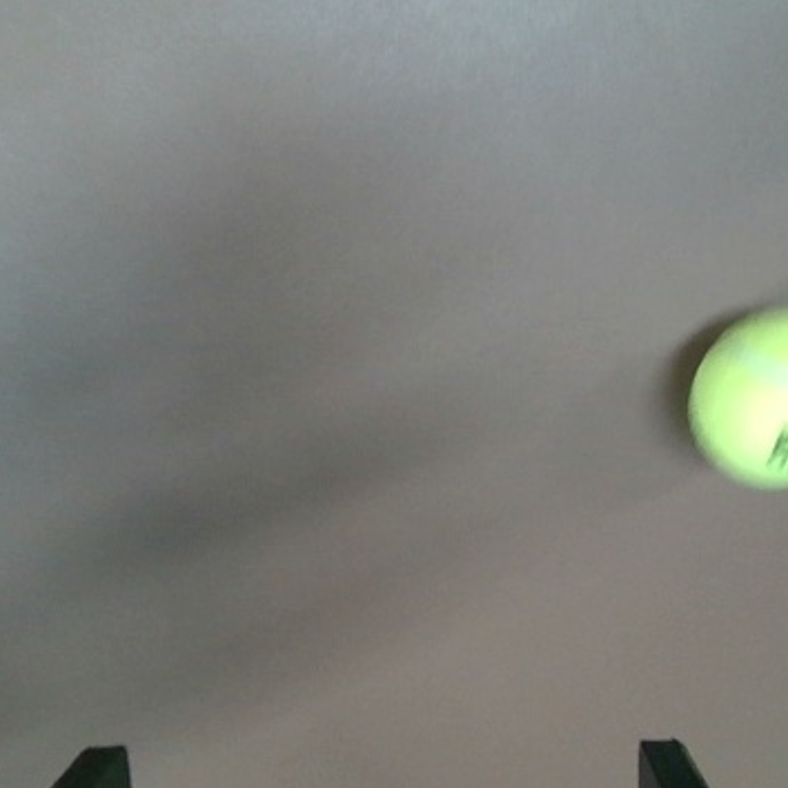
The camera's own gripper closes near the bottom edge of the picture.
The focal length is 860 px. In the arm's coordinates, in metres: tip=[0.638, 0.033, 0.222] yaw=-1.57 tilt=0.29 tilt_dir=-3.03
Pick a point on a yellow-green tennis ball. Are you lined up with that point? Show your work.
Yellow-green tennis ball: at (782, 381)
Going straight down, the gripper lands at: (395, 375)
Error right in the image ≈ 0.146 m
Error up in the image ≈ 0.012 m
Image right, in the arm's axes = (cos(yaw), sin(yaw)) = (cos(-1.57), sin(-1.57)) = (0.001, -1.000)
Image up, in the arm's axes = (-sin(yaw), cos(yaw)) = (1.000, 0.001)
Move = error right × image right + error up × image up = 0.146 × (0.001, -1.000) + 0.012 × (1.000, 0.001) = (0.012, -0.146) m
Goal = tip + move = (0.638, 0.033) + (0.012, -0.146) = (0.650, -0.113) m
Length of the move = √(0.012² + (-0.146)²) = 0.146 m
Lined up (within 0.02 m)? 0.146 ≥ 0.02, so no
